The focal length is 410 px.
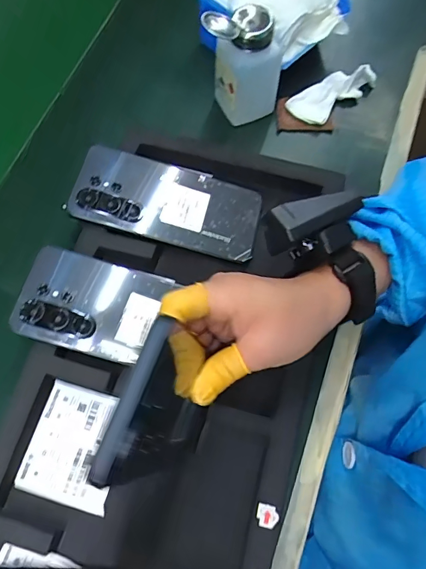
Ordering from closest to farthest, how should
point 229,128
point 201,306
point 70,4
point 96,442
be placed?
point 201,306 → point 96,442 → point 229,128 → point 70,4

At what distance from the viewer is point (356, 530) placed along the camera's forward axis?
0.29m

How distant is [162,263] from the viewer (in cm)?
37.4

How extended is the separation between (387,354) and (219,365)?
0.610ft

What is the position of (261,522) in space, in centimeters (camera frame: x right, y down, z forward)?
(3.4, 16.7, 29.1)

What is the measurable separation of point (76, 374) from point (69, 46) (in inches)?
59.77

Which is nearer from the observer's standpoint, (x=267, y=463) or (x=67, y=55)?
(x=267, y=463)

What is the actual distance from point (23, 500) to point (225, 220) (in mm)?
282

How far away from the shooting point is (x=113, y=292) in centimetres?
34.4

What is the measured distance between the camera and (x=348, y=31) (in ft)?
1.49

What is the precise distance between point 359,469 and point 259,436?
0.08 metres

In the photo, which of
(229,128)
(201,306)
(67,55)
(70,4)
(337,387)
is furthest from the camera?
(67,55)

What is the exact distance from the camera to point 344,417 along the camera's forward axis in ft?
1.16

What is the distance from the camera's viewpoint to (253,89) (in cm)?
41.8

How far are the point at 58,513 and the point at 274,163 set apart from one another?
34.9 cm

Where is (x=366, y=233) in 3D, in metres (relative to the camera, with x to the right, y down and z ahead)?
(0.109, -0.036, 0.293)

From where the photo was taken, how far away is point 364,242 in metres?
0.29

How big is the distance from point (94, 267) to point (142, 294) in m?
0.05

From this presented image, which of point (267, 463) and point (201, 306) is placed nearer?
point (201, 306)

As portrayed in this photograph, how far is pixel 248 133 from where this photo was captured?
17.88 inches

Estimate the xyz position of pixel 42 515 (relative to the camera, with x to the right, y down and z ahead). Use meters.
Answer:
(-0.128, 0.173, 0.309)

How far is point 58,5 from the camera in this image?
4.478ft

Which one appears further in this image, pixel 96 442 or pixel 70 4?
pixel 70 4
